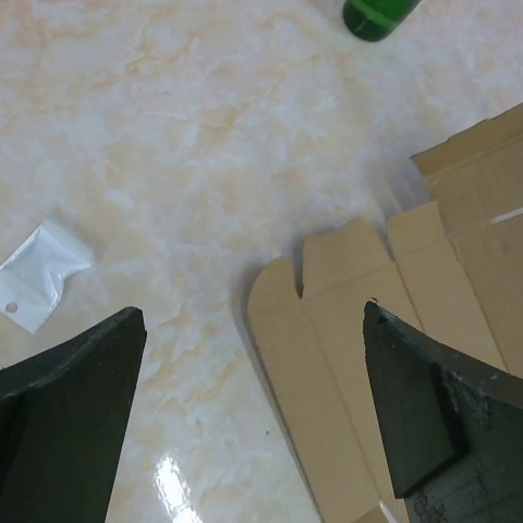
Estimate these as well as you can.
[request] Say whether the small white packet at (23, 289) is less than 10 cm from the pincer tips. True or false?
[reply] False.
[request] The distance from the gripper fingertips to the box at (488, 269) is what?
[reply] 29.5 cm.
